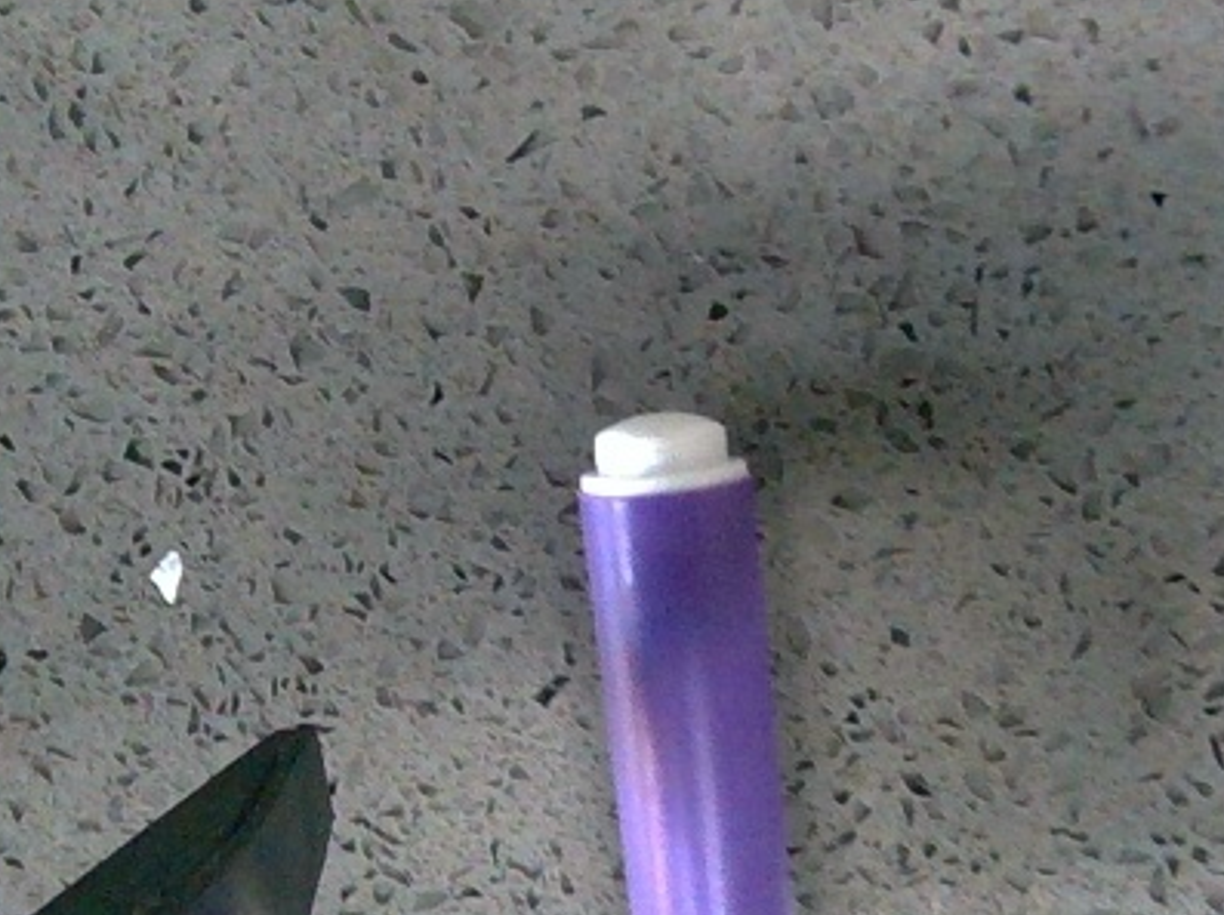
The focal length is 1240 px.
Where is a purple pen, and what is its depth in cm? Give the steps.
Pixel: (670, 503)
Opposite edges: (623, 838), (782, 822)
Apparent size = √((782 - 623)² + (838 - 822)²) = 160 px
Actual size ≈ 1.5 cm
Distance from the camera = focal length · actual size / apparent size = 1240 · 1.5 / 160 = 11.6 cm
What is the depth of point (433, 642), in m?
0.123
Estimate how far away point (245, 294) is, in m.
0.120
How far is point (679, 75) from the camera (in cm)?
11.4
